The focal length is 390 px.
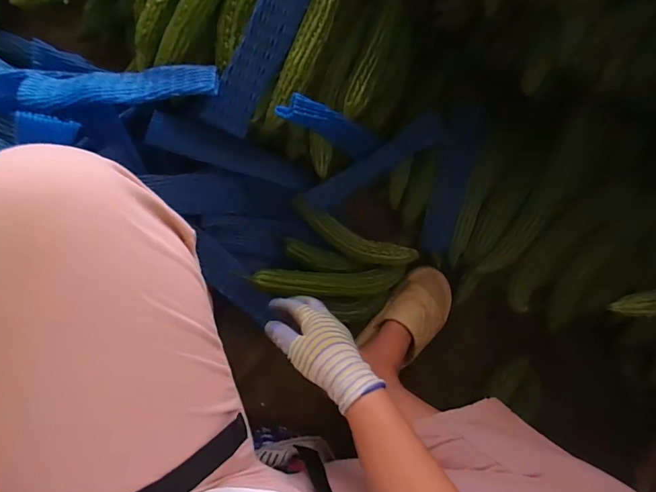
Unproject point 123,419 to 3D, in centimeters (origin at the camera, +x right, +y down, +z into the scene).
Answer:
(-15.8, 13.4, 29.1)

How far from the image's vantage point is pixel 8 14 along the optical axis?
575 mm

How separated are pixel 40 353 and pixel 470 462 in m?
0.434

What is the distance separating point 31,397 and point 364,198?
506 millimetres

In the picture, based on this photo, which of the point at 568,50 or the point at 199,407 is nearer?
the point at 199,407

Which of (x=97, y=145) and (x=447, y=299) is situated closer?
(x=97, y=145)

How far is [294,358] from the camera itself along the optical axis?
41.3 cm

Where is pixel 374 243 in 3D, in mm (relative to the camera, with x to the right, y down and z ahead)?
(70, -2, 616)

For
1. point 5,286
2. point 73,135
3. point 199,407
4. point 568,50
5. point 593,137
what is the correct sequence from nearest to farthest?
point 5,286, point 199,407, point 73,135, point 568,50, point 593,137

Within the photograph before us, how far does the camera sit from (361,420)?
0.372 m

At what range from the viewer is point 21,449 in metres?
0.269

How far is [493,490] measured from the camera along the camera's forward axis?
0.407 metres

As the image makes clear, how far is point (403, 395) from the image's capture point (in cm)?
52.5

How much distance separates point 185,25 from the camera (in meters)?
0.478

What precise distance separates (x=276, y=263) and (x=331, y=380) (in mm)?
254

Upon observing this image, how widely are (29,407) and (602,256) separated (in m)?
0.696

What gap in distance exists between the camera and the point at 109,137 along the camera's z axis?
20.14 inches

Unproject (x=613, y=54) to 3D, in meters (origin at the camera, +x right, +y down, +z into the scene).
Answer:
(0.354, -0.238, 0.519)

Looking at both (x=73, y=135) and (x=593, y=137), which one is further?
(x=593, y=137)

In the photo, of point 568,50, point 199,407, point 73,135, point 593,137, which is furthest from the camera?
point 593,137

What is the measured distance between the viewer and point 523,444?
1.468 feet

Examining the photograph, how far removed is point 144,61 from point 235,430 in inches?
18.71

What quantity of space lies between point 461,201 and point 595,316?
0.267 metres
